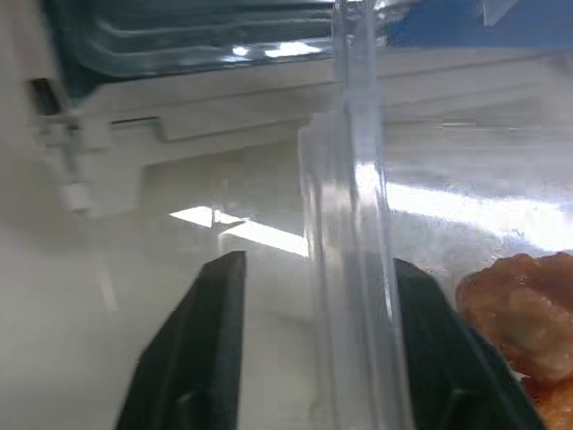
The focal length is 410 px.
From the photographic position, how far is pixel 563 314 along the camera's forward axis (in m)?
0.109

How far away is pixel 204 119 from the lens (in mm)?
144

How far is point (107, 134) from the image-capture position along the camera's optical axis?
0.134 m

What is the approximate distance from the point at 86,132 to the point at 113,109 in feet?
0.038

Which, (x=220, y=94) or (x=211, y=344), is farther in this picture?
(x=220, y=94)

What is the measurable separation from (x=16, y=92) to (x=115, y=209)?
1.82 inches

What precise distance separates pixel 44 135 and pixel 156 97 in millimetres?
37

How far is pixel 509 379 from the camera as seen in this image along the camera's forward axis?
64 millimetres

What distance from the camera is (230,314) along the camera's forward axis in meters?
0.073

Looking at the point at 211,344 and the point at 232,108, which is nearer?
the point at 211,344

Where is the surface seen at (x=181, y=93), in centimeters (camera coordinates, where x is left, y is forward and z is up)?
(3.6, 13.9, 4.1)

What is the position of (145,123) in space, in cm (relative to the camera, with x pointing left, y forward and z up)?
(4.8, 13.8, 3.1)

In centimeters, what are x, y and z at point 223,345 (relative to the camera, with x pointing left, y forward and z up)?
(1.0, 6.7, -2.2)

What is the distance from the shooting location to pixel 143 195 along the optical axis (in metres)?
0.137

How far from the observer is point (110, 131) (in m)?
0.134

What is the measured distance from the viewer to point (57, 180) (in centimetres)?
12.8

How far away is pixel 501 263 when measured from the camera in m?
0.125

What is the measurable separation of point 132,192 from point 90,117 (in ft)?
0.090
